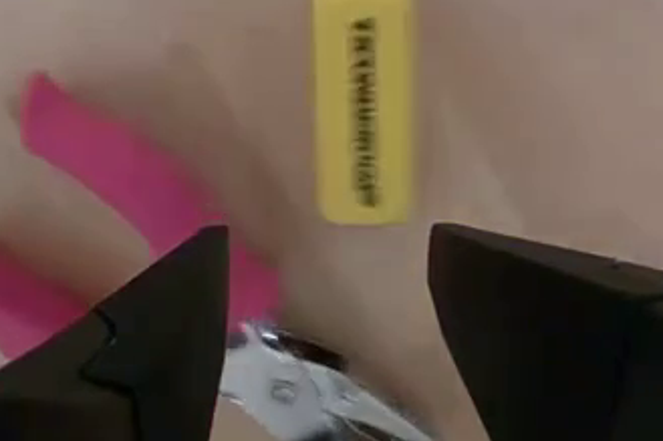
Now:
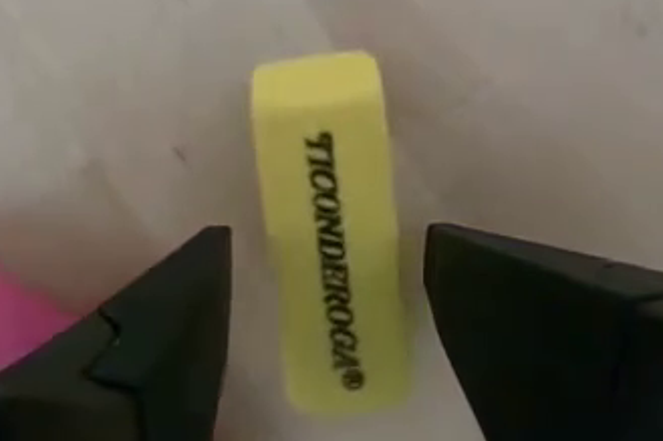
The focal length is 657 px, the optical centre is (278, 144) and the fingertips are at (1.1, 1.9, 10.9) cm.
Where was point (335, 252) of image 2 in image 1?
[367, 106]
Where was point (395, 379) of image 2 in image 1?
[406, 201]
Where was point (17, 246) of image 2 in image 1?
[124, 100]
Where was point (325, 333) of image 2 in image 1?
[353, 165]
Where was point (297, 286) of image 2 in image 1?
[333, 131]
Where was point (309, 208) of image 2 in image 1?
[351, 73]
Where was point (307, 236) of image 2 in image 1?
[346, 95]
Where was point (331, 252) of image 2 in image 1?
[365, 107]
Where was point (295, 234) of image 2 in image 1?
[337, 93]
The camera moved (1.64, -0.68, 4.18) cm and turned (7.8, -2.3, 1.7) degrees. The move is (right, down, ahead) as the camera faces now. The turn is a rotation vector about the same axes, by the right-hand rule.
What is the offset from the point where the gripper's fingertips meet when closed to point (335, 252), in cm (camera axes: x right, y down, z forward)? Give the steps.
Same point in image 1: (367, 106)
Lens distortion: small
With the camera's turn undone = (367, 106) rotated by (-7.8, 2.3, -1.7) degrees = (394, 193)
Disparity in x = 394 − 335 = 59 px
Pixels from centre = 394 − 278 = 116 px
Depth = (focal length × move right − pixels from centre × move ahead) / disparity = (657 × 1.64 − 116 × 4.18) / 59 = (1077.48 − 484.88) / 59 = 592.6 / 59 = 10.0 cm
Right of the camera = (x − centre x) × depth / focal length = (335 − 278) × 10.0 / 657 = 0.9 cm
Down from the camera = (y − centre y) × depth / focal length = (252 − 144) × 10.0 / 657 = 1.6 cm
From the fingertips = (right, down, depth) − fingertips = (0.9, 1.6, 10.0) − (1.1, 1.9, 10.9) = (-0.2, -0.3, -0.9) cm
Would closing now pinch that exact spot? yes
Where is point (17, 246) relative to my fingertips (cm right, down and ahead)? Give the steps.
Same point in image 1: (124, 100)
Lens distortion: small
With the camera's turn undone = (124, 100) rotated by (-7.8, 2.3, -1.7) degrees = (152, 194)
Disparity in x = 152 − 17 = 135 px
Pixels from centre = 152 − 278 = -126 px
Depth = (focal length × move right − pixels from centre × move ahead) / disparity = (657 × 1.64 − (-126) × 4.18) / 135 = (1077.48 − (-526.68)) / 135 = 1604.16 / 135 = 11.9 cm
Right of the camera = (x − centre x) × depth / focal length = (17 − 278) × 11.9 / 657 = -4.7 cm
Down from the camera = (y − centre y) × depth / focal length = (246 − 144) × 11.9 / 657 = 1.8 cm
From the fingertips = (right, down, depth) − fingertips = (-4.7, 1.8, 11.9) − (1.1, 1.9, 10.9) = (-5.8, -0.1, 1.0) cm
Would closing now pinch that exact spot? no
